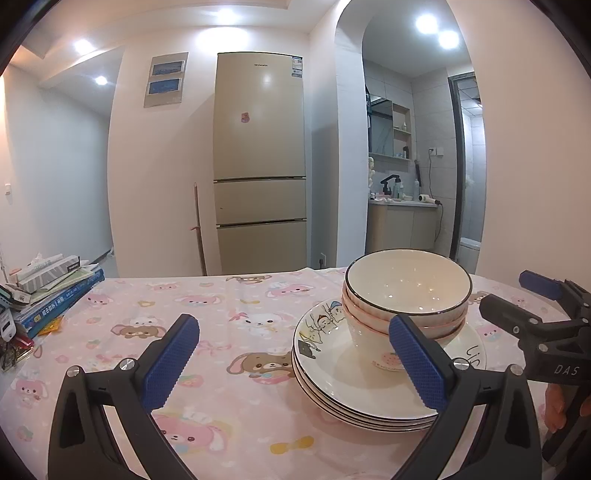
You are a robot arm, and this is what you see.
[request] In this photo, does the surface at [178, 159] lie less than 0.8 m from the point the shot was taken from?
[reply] No
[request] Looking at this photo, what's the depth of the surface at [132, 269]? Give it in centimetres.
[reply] 147.2 cm
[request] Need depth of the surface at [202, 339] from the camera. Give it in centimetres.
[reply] 25.8 cm
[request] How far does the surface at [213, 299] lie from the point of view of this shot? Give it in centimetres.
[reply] 37.0 cm
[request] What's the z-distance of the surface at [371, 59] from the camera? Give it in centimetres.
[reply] 166.0 cm
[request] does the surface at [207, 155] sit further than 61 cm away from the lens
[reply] Yes
